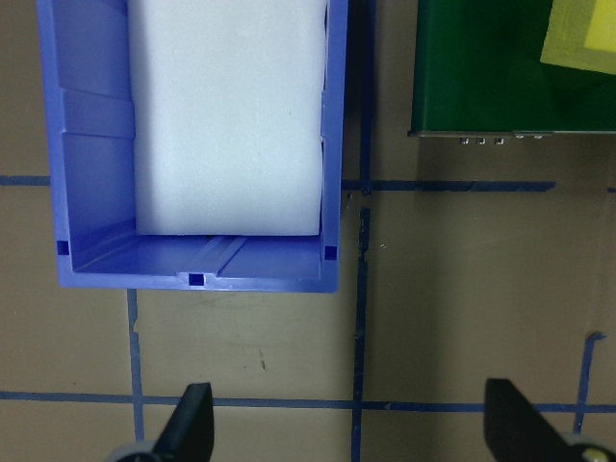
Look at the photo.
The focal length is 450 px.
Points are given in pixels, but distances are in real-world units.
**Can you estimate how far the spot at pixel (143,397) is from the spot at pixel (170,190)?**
9.5 inches

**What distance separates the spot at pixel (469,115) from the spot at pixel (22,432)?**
22.7 inches

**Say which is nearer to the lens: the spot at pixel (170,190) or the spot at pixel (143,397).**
the spot at pixel (170,190)

